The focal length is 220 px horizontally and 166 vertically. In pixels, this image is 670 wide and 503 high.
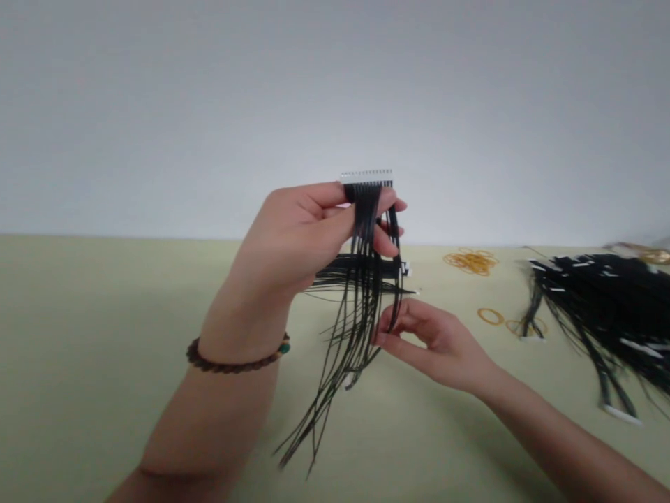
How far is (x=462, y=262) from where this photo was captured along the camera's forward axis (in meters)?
0.55

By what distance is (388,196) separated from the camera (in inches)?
5.07

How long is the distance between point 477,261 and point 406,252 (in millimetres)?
200

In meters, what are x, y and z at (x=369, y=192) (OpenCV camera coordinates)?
(0.021, -0.046, 0.127)

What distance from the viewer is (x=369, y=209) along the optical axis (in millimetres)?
125

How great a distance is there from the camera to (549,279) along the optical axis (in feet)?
1.56

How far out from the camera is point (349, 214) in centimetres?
12.5

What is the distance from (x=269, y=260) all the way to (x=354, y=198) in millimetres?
66

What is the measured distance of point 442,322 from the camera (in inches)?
6.95

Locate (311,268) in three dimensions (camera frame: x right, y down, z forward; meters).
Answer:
(-0.012, 0.012, 0.124)

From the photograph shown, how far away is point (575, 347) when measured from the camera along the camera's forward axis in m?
0.31

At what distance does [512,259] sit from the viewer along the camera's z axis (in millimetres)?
565

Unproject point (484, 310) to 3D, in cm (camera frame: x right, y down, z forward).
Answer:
(28.6, 14.9, 38.8)

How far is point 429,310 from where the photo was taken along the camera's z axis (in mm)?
187
